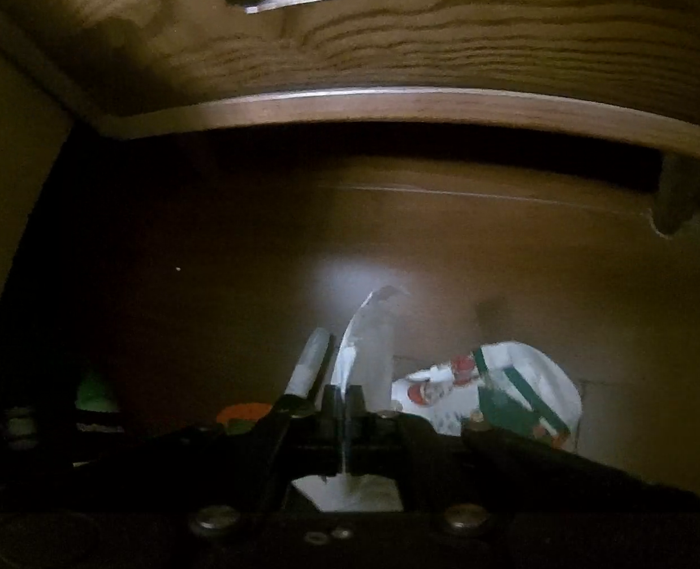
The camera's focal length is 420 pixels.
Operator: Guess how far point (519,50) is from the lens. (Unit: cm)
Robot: around 17.5 centimetres
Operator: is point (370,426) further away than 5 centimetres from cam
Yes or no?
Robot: yes
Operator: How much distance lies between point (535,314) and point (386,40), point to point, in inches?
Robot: around 8.0 inches
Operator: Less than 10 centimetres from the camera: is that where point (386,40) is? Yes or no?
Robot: no
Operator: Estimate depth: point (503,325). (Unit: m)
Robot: around 0.280 metres
